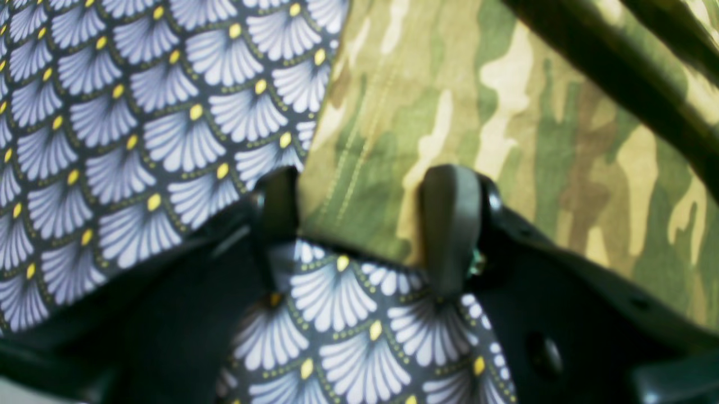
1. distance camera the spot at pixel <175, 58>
Somewhere near 13.0 centimetres.
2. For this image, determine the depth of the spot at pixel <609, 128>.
I'd say 11.7 centimetres.
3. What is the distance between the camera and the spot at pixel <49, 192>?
Approximately 12.3 centimetres.
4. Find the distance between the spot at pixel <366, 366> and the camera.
Depth: 10.7 centimetres.
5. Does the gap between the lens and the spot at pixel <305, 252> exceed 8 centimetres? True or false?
true
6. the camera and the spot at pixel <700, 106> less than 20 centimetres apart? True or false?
true
